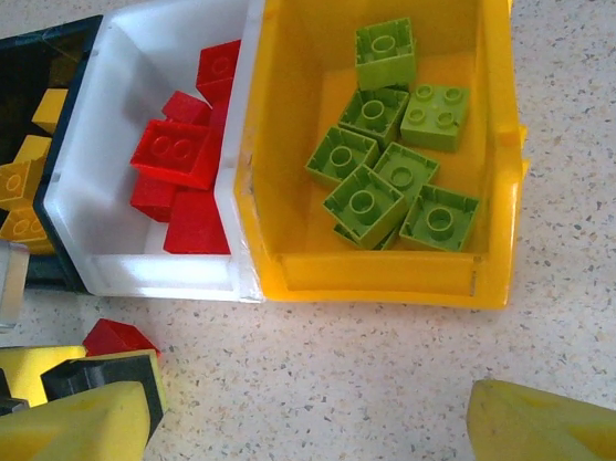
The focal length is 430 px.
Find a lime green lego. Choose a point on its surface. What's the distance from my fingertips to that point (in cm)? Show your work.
Where the fingertips would meet: at (306, 404), depth ≈ 9.3 cm
Lime green lego: at (344, 149), depth ≈ 25.1 cm
Forward = object depth − fingertip depth = 25.1 − 9.3 = 15.8 cm
Right of the fingertips ≈ 2.4 cm
Down from the fingertips ≈ -8.9 cm
Total distance = √(forward² + right² + down²) = √(15.8² + 2.4² + (-8.9)²) = 18.3 cm
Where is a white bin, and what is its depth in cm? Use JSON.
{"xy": [145, 55], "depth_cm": 30.4}
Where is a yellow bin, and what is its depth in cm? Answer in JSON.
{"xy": [304, 81], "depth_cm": 26.6}
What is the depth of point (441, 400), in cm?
21.5
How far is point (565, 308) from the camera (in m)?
0.21
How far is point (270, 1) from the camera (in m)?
0.23
